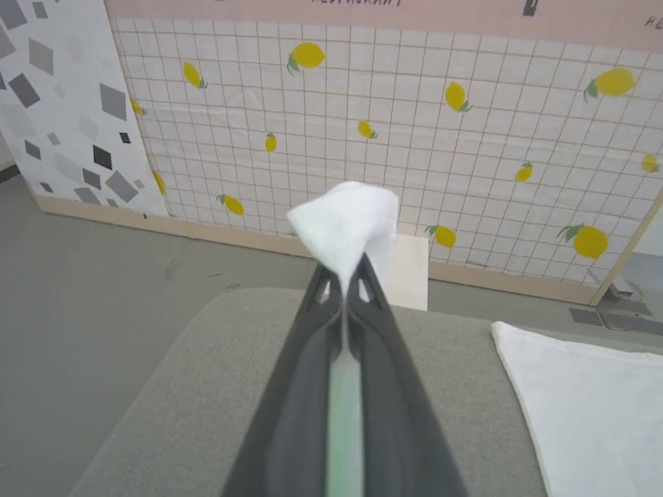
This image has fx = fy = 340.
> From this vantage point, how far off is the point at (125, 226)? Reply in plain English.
The point at (125, 226) sits about 119 centimetres away.
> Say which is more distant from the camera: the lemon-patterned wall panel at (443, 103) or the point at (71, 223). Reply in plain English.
The point at (71, 223) sits farther back.
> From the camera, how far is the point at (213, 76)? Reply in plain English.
About 77 centimetres from the camera.
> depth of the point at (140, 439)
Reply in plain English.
Somewhere near 30 centimetres.
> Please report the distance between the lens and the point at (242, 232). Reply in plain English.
It's 106 centimetres away.
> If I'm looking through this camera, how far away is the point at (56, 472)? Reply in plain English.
Looks like 61 centimetres.
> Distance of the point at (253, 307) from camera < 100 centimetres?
yes
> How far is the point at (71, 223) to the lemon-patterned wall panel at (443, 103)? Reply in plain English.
132 centimetres
